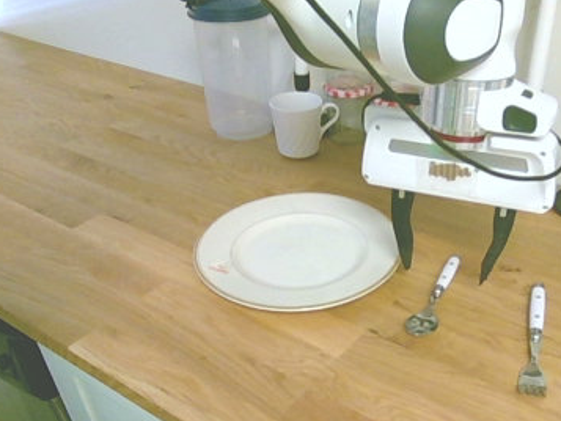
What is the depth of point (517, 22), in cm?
52.5
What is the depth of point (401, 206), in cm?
66.5
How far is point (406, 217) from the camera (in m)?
0.669
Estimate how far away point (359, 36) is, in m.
0.477
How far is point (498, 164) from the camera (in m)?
0.594
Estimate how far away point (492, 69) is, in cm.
53.7
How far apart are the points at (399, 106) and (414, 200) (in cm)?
9.7
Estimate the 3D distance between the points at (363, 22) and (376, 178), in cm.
20.2
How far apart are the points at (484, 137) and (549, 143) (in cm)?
6.0
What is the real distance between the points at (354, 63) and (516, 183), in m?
0.195
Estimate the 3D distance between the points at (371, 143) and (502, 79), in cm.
14.6
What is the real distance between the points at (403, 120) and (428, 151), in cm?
3.9
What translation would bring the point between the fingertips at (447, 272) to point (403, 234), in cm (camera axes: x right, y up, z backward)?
-5.0, 4.1, 1.4
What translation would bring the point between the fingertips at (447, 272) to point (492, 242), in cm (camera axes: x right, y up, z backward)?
3.9, 2.9, 5.3
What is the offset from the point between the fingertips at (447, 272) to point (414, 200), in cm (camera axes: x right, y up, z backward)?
-4.1, 7.4, 4.1
